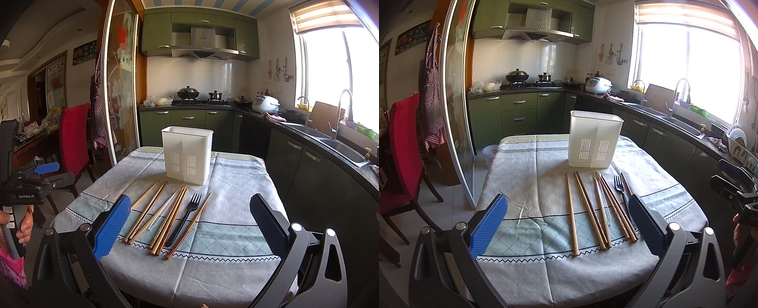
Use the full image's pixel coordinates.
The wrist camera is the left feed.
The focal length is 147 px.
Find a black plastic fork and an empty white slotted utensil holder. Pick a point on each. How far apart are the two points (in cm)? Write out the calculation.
Black plastic fork: at (187, 215), depth ≈ 32.5 cm
Empty white slotted utensil holder: at (187, 153), depth ≈ 41.1 cm
Difference across the image ≈ 14.7 cm
Depth difference = 41.1 - 32.5 = 8.6 cm
Distance = sqrt(difference across the image^2 + depth difference^2) = sqrt(14.7^2 + 8.6^2) = 17.0 cm
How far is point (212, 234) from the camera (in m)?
0.277
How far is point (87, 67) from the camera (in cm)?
185.3
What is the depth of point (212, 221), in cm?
31.1
